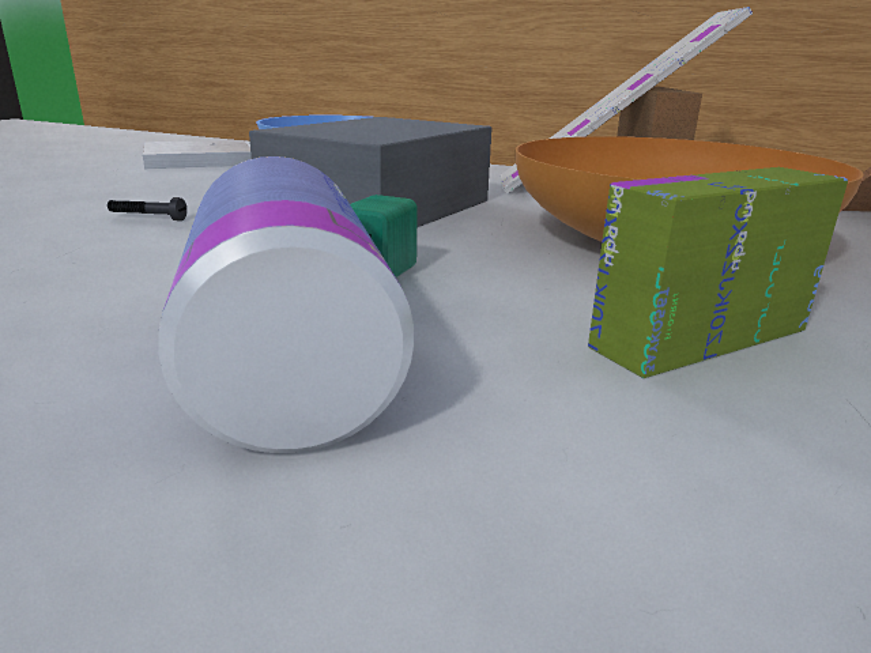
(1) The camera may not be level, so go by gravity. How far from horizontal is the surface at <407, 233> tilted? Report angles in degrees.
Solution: 90 deg
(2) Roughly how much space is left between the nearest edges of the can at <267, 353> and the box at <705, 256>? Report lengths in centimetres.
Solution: 8 cm
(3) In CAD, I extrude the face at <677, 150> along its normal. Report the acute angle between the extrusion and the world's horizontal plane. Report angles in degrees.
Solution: 11 deg
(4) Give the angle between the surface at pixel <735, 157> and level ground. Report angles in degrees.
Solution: 78 deg
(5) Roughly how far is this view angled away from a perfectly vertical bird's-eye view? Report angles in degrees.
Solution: 66 deg
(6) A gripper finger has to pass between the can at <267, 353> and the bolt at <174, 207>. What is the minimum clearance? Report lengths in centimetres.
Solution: 16 cm
